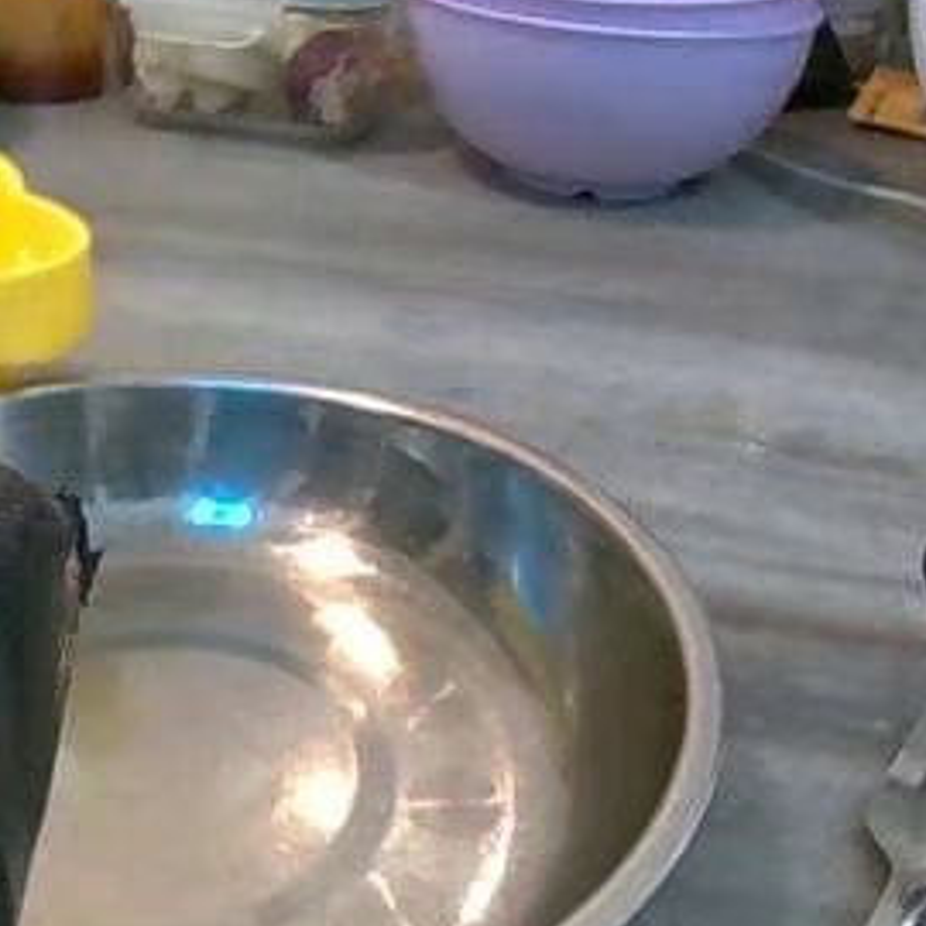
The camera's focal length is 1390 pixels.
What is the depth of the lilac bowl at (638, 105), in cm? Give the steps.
Real span ≈ 11.3 cm
Endpoints: (431, 86), (773, 119)
Span in the image = √((773 - 431)² + (119 - 86)²) = 344 px
Distance from the camera = focal length × real span / span in the image = 1390 × 11.3 / 344 = 45.7 cm
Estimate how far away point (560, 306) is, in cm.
39.0
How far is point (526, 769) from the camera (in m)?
0.206
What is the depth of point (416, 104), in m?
0.529
